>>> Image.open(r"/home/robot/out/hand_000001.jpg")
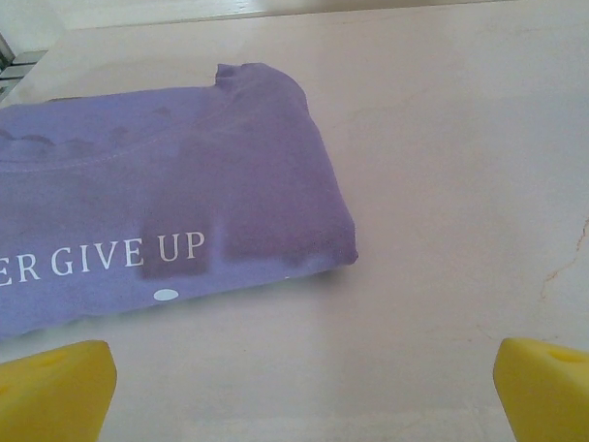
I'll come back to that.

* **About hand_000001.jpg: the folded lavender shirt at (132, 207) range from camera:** 16.8 cm
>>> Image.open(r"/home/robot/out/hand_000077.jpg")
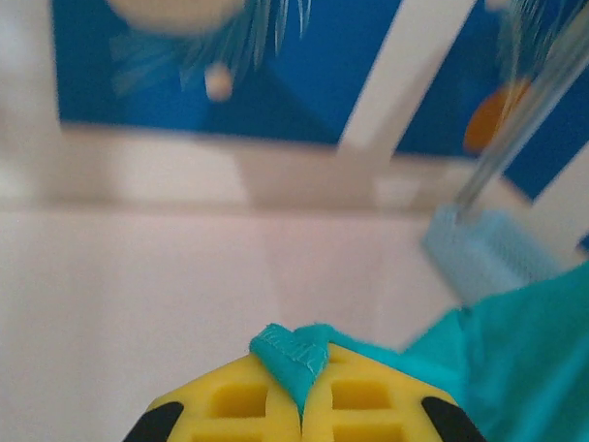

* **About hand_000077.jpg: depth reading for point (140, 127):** 51.1 cm
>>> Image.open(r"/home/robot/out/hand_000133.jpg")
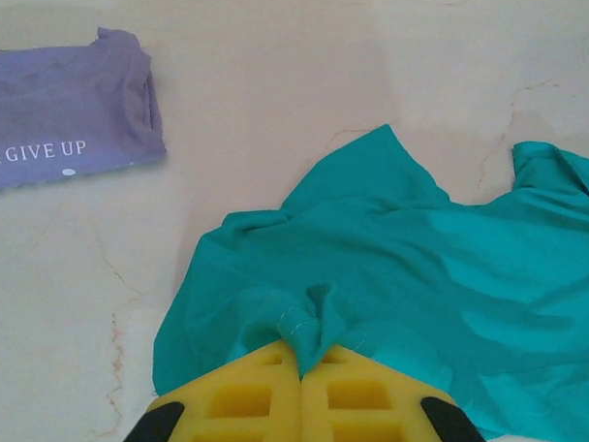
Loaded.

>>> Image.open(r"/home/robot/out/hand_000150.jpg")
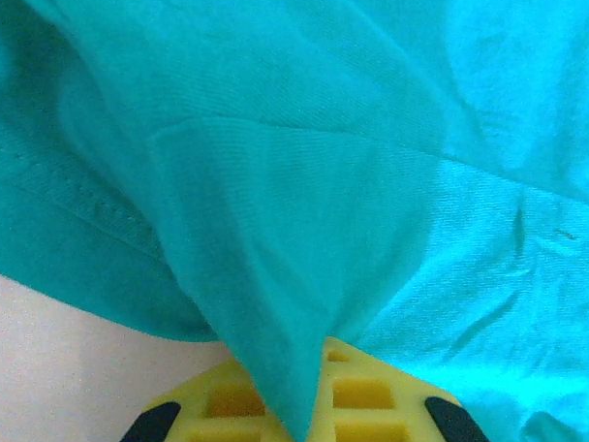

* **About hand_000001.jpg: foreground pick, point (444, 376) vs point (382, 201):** point (444, 376)
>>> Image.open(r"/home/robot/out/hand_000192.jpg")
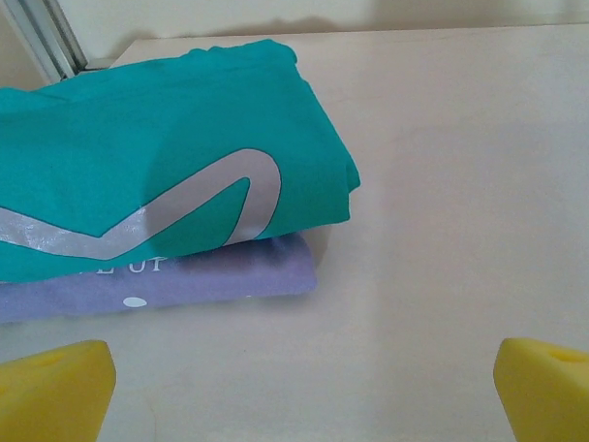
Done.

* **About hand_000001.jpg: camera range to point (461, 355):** 15.7 cm
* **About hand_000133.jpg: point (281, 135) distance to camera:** 39.4 cm
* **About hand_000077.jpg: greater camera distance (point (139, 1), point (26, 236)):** point (26, 236)
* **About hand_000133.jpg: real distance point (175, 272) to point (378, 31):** 39.0 cm
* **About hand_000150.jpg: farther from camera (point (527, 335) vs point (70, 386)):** point (527, 335)
